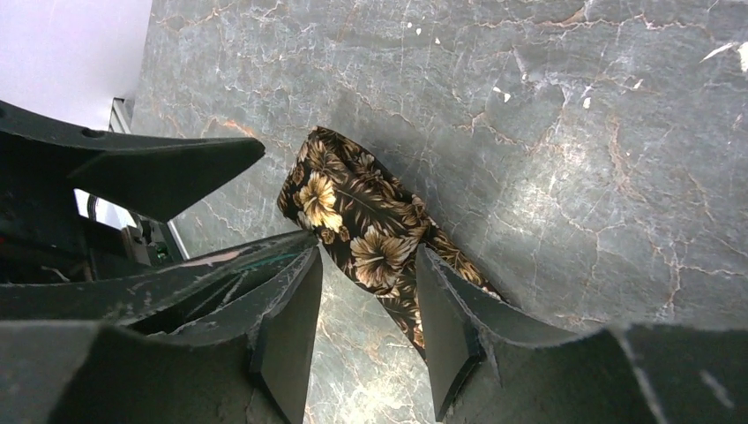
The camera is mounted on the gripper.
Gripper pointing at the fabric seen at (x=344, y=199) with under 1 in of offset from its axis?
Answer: Yep.
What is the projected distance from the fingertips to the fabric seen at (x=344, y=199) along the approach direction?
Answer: 1.1 in.
